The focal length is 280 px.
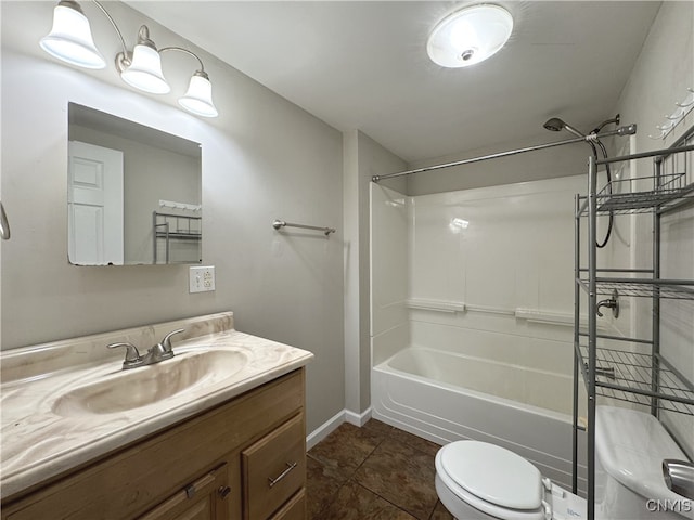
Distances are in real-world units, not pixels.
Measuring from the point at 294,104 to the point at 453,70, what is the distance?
0.96 meters

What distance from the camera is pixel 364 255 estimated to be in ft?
7.20

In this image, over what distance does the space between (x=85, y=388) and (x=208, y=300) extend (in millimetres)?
554

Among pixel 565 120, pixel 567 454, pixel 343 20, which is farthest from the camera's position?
pixel 565 120

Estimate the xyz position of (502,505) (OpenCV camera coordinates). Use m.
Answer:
(0.55, 0.87, 0.98)

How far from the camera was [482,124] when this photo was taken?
205 centimetres

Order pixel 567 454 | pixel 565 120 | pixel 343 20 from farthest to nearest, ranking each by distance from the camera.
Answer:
pixel 565 120 → pixel 567 454 → pixel 343 20

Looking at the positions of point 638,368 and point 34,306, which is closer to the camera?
point 34,306

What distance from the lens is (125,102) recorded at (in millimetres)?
1082

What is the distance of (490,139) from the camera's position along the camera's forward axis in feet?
7.58

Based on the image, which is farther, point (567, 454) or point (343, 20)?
point (567, 454)

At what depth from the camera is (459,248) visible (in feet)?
8.44

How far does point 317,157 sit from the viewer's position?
1938 millimetres

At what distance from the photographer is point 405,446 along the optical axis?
1881mm

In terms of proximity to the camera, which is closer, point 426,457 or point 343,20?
point 343,20

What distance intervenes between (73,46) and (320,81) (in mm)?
1053

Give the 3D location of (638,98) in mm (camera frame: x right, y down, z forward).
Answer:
(1440, -802, 1365)

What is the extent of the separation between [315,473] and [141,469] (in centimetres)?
128

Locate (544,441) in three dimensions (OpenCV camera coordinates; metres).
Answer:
(1.14, 1.04, 1.58)

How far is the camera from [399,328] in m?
2.63

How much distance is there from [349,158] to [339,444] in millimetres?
2070

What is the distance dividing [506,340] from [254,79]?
2672 mm

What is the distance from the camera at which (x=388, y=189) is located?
2.48m
